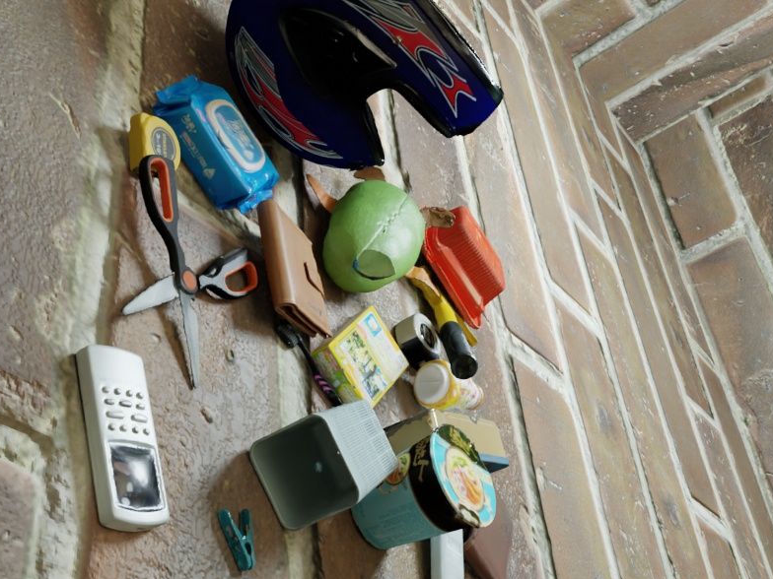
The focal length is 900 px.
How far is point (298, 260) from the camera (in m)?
0.961
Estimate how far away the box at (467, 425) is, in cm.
104.0
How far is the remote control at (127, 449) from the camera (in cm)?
70.2
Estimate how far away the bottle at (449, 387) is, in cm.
115.4
